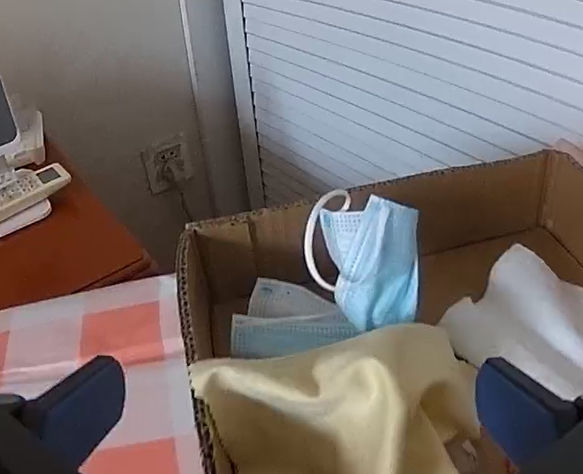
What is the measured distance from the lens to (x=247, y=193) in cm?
110.5

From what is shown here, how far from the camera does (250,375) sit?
0.246m

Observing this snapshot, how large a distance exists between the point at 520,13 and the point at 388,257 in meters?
0.352

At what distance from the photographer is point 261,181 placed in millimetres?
1067

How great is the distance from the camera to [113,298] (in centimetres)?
40.2

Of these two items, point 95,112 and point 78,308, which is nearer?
point 78,308

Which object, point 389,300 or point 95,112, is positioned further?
point 95,112

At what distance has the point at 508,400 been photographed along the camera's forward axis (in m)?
0.120

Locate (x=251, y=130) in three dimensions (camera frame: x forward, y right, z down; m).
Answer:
(1.007, -0.068, -0.181)

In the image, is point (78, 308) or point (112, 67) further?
point (112, 67)

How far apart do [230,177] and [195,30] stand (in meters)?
0.284

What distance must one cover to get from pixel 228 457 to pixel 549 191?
0.911 ft

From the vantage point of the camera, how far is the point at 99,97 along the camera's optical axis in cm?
87.5

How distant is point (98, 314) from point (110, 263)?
147mm

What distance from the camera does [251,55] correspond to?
91.0 centimetres

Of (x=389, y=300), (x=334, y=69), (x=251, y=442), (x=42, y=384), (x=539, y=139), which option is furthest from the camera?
(x=334, y=69)

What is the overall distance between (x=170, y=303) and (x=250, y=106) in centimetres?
63.6

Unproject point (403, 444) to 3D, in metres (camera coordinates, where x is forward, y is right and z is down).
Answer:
(0.214, 0.042, 0.079)

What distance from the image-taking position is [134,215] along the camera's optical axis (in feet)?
3.350

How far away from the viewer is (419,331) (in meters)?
0.275

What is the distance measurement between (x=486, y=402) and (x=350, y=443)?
0.119 meters

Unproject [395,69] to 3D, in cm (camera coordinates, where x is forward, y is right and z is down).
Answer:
(66.9, 12.1, -19.4)

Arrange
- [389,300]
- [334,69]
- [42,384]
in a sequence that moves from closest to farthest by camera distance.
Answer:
[389,300] → [42,384] → [334,69]
